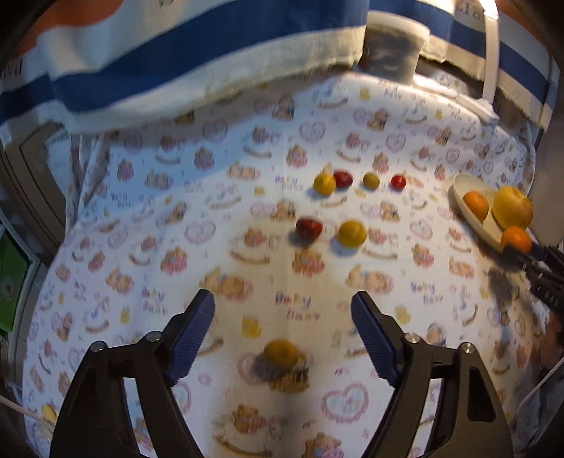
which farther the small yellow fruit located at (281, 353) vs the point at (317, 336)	point at (317, 336)
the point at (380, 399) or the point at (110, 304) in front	point at (380, 399)
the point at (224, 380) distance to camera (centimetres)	13.0
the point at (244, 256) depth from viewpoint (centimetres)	20.5
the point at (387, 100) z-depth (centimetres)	22.3
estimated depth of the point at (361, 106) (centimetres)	23.5
